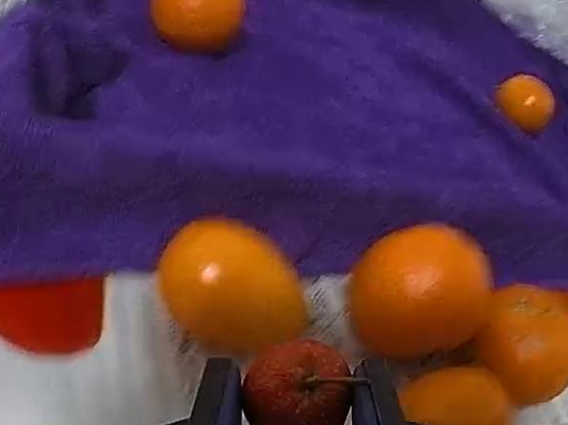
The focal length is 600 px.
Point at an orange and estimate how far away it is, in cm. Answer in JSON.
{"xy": [420, 288], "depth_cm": 16.0}
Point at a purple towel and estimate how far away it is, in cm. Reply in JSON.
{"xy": [62, 148], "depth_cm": 14.1}
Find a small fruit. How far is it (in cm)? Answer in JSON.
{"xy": [463, 403], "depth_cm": 14.6}
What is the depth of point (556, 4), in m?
0.40
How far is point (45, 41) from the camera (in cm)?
17.3
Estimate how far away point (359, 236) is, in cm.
18.6
